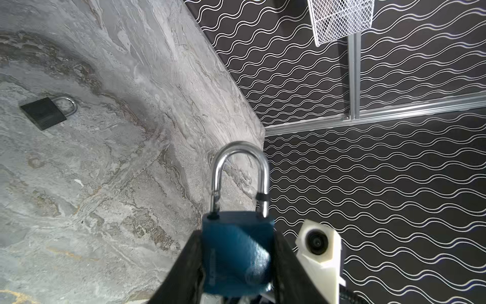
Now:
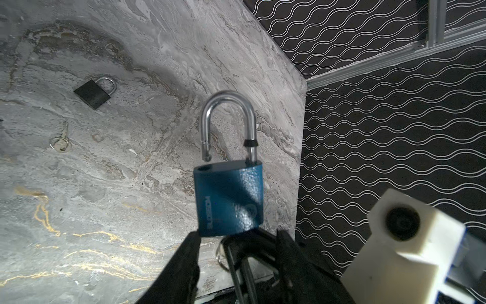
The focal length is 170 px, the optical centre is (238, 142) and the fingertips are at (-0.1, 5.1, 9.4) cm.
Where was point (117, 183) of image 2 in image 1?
[48, 220]
